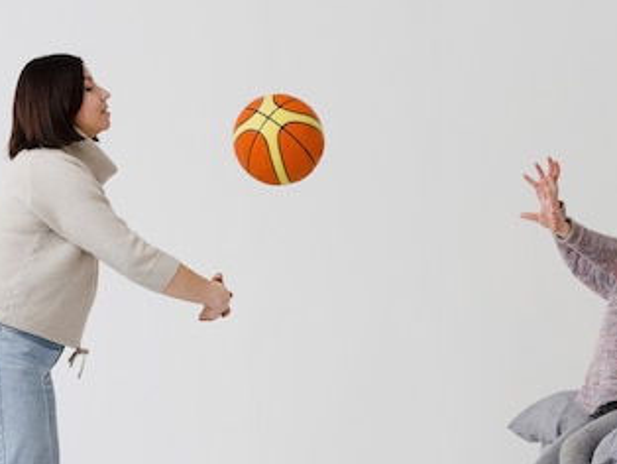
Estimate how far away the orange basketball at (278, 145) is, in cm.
302.7
